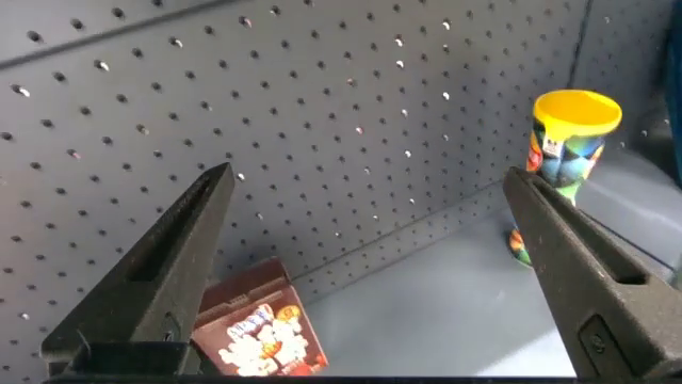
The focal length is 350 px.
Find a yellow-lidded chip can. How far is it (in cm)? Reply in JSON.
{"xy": [564, 149], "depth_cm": 32.4}
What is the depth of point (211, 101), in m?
0.27
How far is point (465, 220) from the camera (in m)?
0.49
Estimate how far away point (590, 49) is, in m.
0.41
